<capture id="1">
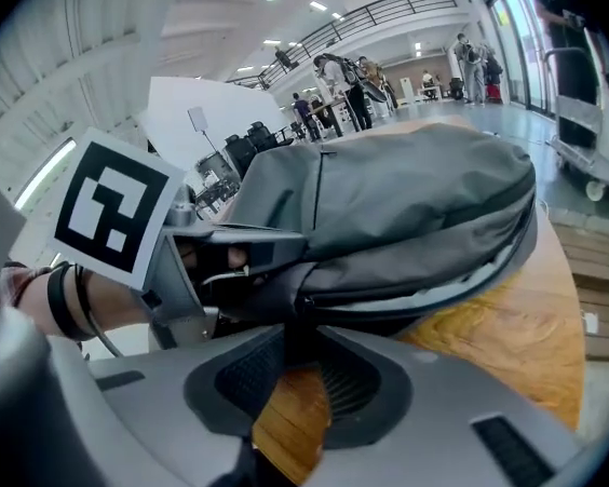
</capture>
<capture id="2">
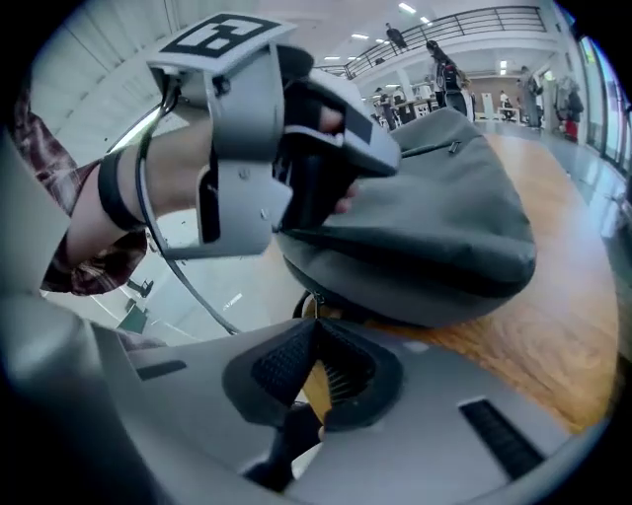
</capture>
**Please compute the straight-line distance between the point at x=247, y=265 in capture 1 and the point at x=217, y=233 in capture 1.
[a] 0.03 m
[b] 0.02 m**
a

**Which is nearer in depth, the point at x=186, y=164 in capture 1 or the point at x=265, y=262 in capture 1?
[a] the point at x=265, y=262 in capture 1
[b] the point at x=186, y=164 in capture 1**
a

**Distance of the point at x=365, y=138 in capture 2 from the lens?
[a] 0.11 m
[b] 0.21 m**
a

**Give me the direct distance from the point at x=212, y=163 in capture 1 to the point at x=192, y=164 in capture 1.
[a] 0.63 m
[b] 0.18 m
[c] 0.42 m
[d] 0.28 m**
c

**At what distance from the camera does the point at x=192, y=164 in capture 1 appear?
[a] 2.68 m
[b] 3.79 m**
a

